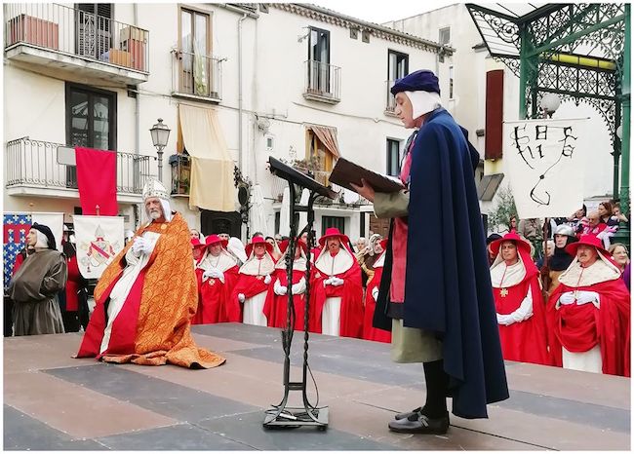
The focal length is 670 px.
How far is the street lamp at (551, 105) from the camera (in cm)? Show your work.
Endpoints: (550, 92), (550, 118)
Physical size ~ 33.6 cm
Apparent size = 118 - 92 = 26 px
Depth = focal length * physical size / apparent size = 670 * 33.6 / 26 = 865.8 cm
